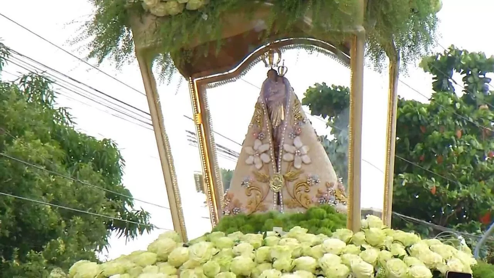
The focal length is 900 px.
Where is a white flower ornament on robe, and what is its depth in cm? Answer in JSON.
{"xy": [296, 153], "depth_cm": 228.1}
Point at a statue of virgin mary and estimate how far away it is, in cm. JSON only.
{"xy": [281, 158], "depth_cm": 228.4}
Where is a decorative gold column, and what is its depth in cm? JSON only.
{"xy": [162, 144], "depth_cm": 221.1}
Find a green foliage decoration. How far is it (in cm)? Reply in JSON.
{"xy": [285, 221], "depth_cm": 214.6}
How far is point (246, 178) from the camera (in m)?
2.307
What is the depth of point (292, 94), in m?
2.303
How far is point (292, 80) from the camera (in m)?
2.279
